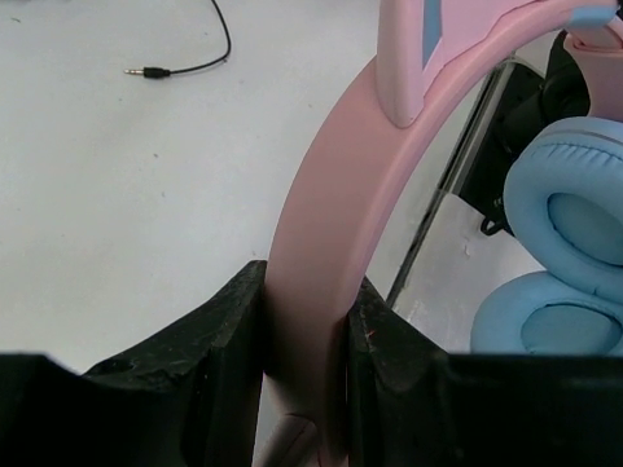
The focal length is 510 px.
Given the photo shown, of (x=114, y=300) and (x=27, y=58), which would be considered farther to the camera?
(x=27, y=58)

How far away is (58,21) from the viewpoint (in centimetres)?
39.2

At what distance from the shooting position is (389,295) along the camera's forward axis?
41.4 centimetres

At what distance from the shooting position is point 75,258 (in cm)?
34.4

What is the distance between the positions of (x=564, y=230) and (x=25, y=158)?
1.113ft

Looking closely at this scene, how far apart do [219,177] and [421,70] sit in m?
0.311

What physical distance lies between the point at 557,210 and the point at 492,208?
0.892 ft

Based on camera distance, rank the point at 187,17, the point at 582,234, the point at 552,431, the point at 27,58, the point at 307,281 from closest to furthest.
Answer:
1. the point at 552,431
2. the point at 307,281
3. the point at 582,234
4. the point at 27,58
5. the point at 187,17

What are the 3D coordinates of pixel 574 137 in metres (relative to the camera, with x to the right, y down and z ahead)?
(0.099, -0.036, 0.186)

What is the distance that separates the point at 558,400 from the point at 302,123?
420 mm

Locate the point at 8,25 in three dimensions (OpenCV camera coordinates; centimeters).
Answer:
(-22.6, -15.6, 37.7)

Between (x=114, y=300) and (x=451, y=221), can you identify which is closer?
(x=114, y=300)

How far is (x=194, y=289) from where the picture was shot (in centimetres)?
36.4

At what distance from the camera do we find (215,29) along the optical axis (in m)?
0.438

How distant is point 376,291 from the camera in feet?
0.397

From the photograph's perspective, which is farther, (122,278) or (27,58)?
(27,58)

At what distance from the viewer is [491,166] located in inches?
18.89

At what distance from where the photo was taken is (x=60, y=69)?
1.249ft

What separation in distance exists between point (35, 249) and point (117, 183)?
2.75 inches

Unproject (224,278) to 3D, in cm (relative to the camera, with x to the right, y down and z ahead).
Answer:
(-6.3, 3.3, 37.4)

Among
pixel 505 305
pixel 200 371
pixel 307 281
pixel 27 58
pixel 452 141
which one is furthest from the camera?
pixel 452 141

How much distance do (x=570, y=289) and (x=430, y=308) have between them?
8.02 inches

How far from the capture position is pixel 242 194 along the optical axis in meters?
0.399
